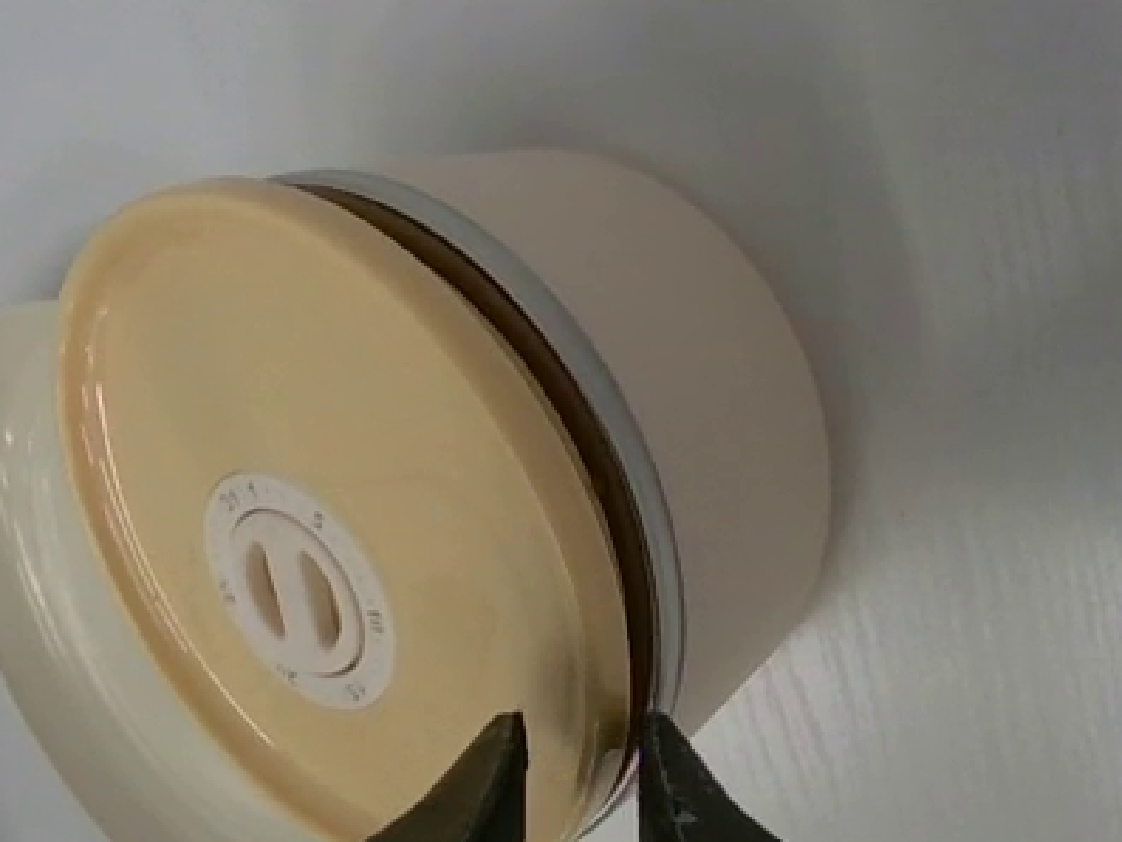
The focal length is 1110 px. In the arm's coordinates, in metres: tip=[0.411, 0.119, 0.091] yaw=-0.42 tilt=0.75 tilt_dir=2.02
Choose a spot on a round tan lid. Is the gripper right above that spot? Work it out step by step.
Round tan lid: at (337, 498)
Spot straight below the gripper: (577, 727)
Gap right in the picture ≈ -0.041 m
Gap up in the picture ≈ 0.025 m
Picture right, in the arm's axes = (cos(yaw), sin(yaw)) = (cos(-0.42), sin(-0.42)) = (0.913, -0.408)
Picture up, in the arm's axes = (-sin(yaw), cos(yaw)) = (0.408, 0.913)
Move = gap right × picture right + gap up × picture up = -0.041 × (0.913, -0.408) + 0.025 × (0.408, 0.913) = (-0.027, 0.040) m
Goal = tip + move = (0.411, 0.119) + (-0.027, 0.040) = (0.384, 0.159) m
Length of the move = √((-0.027)² + 0.040²) = 0.048 m
Lined up (within 0.02 m)? 0.048 ≥ 0.02, so no
